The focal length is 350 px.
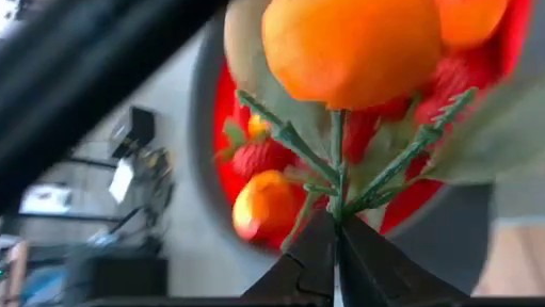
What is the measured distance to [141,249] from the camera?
8.355 ft

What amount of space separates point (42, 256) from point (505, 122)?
2.735 meters

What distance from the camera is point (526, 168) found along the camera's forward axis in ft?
0.473

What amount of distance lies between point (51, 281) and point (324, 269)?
2.725 meters

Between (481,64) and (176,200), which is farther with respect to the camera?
(176,200)

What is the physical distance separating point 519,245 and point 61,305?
2.442 metres

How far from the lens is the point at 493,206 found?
0.495 feet

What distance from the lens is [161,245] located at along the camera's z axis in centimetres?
252.0

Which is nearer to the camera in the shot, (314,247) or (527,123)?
(314,247)

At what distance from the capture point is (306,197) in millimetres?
150

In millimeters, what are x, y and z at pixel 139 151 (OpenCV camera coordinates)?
(-1076, -11, 2912)

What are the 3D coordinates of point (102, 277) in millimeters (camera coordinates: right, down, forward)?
(-996, 736, 2097)

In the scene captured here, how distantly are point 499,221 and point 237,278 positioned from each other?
1800mm

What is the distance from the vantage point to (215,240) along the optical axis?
203.6 centimetres

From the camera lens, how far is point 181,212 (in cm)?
239.5

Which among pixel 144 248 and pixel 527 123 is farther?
pixel 144 248

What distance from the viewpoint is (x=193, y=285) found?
211.2 centimetres
